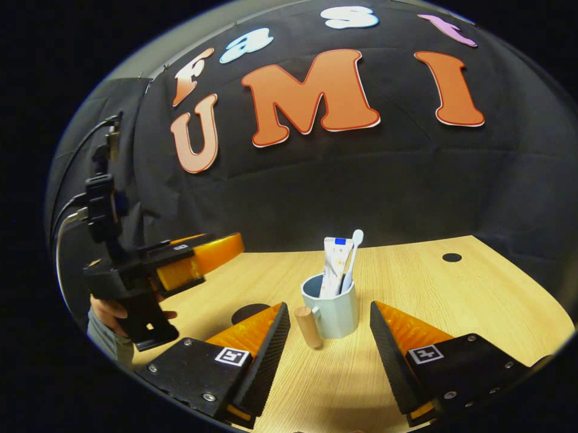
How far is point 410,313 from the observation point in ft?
0.788

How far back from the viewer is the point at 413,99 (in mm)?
323

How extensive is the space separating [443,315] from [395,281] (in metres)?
0.157

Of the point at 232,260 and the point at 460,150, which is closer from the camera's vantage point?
the point at 460,150

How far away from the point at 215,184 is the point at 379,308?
681 mm

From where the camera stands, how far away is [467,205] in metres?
0.382

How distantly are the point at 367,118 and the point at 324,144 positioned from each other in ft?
0.452

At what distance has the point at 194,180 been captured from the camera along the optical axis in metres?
0.704

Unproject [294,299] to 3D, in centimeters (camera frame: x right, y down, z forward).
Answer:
(0.5, 20.6, 38.8)

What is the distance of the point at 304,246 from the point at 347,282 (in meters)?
0.414

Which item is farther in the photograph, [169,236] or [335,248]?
[169,236]

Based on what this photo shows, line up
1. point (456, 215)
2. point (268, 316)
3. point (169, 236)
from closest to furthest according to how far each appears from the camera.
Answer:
point (268, 316) → point (456, 215) → point (169, 236)

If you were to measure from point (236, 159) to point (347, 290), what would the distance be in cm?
54.8

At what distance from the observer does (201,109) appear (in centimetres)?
55.8

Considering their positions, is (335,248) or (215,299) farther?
(215,299)

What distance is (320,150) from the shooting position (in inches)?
19.20

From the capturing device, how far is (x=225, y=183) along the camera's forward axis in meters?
0.650

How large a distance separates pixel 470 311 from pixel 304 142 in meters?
0.582

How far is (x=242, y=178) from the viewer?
61.9cm

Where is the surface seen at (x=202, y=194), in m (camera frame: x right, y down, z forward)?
(-0.351, -0.100, 0.719)

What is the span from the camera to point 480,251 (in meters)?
0.315

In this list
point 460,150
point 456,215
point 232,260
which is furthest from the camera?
point 232,260

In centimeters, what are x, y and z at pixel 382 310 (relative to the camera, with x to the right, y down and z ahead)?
(6.4, 7.7, 11.1)
